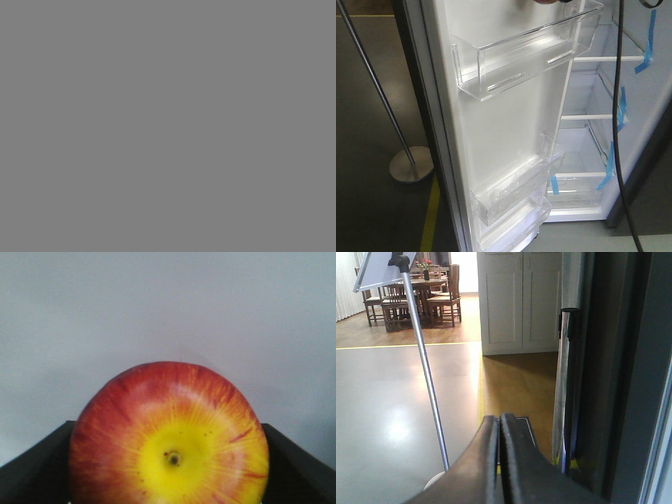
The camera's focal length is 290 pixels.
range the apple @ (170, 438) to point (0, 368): 12.1cm
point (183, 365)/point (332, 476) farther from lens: point (183, 365)
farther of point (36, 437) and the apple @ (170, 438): point (36, 437)
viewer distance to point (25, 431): 16.7cm
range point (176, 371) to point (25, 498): 5.7cm
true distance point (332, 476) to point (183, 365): 5.6cm
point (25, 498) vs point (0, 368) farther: point (0, 368)
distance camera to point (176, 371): 10.2cm
